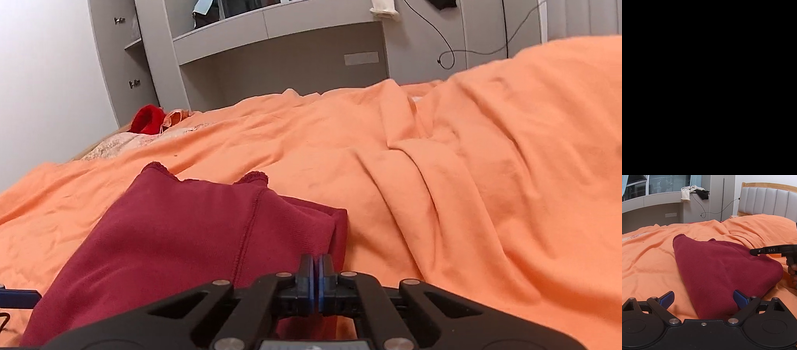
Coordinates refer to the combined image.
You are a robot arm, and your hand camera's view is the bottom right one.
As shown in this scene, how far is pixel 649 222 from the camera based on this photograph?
71.26 inches

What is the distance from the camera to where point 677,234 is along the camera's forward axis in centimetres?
46.8

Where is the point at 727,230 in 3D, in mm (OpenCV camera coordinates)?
(100, -174, 532)

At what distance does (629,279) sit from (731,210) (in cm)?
215.8

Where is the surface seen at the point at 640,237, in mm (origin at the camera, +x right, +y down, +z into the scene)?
(-365, -141, 436)

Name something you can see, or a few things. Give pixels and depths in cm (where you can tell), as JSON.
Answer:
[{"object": "orange bedspread", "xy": [635, 272], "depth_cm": 23.2}, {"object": "dark red knit garment", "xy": [724, 269]}, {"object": "padded grey headboard", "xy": [770, 203], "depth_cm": 89.3}, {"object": "orange pillow", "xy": [763, 228], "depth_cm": 50.3}]

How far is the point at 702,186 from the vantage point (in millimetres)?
1734

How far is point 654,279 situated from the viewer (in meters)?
0.220

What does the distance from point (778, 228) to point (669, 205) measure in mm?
2149

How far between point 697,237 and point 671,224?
32.18 inches

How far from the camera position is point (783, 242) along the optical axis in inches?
16.94

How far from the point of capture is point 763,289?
15.0 centimetres

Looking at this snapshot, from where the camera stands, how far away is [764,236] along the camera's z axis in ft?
1.532

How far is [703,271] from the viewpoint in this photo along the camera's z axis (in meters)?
0.162

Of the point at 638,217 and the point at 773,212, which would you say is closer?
the point at 773,212

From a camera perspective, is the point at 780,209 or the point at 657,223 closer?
the point at 780,209

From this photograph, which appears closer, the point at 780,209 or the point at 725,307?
the point at 725,307

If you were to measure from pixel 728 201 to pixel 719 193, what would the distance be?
26.1cm
